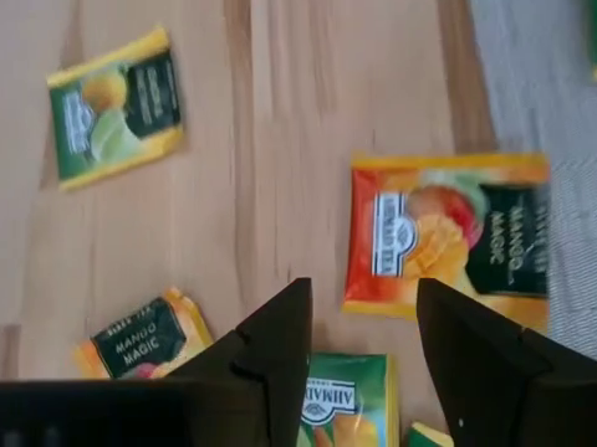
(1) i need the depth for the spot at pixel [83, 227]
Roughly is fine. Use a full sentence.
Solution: In this image, the depth of the spot at pixel [83, 227] is roughly 21cm.
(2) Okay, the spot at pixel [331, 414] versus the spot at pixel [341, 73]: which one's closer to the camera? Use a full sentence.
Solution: Out of the spot at pixel [331, 414] and the spot at pixel [341, 73], closest to the camera is the spot at pixel [331, 414].
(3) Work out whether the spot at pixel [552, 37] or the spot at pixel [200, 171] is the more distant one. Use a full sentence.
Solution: Of the spot at pixel [552, 37] and the spot at pixel [200, 171], the one sitting further away is the spot at pixel [200, 171].
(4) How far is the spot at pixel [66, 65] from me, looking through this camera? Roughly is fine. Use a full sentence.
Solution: The z-distance from the camera to the spot at pixel [66, 65] is 23cm.
